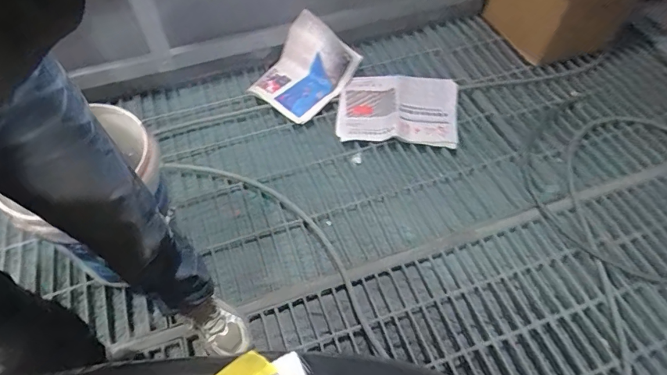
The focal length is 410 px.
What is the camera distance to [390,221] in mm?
1191

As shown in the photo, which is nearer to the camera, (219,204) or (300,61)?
(219,204)

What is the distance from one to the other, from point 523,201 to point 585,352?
0.426 metres

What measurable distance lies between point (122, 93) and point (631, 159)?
1.766m

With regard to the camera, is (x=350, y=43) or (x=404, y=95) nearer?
(x=404, y=95)

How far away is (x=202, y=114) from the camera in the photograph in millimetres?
1441

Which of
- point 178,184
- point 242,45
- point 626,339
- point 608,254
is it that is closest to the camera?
point 626,339

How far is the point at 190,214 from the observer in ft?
3.905

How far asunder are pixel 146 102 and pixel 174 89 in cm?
10.9

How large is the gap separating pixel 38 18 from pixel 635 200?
4.656ft

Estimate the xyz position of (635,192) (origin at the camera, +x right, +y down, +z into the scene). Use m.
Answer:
(0.864, 0.016, 1.213)

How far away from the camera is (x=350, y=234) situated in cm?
116.3

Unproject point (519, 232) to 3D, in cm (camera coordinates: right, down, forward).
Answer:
(50.7, 12.3, 114.2)

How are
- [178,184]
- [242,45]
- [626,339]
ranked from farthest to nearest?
[242,45] → [178,184] → [626,339]

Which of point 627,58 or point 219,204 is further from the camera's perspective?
point 627,58

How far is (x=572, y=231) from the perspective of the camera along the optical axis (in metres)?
1.133

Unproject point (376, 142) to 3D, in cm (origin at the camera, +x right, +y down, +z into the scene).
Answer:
(14.1, -14.7, 136.3)

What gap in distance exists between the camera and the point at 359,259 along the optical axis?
1115mm

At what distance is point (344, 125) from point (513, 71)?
672 mm

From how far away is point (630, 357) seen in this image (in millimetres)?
962

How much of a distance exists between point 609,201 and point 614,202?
1.5 cm

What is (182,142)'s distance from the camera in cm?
135.6

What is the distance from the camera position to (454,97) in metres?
1.441
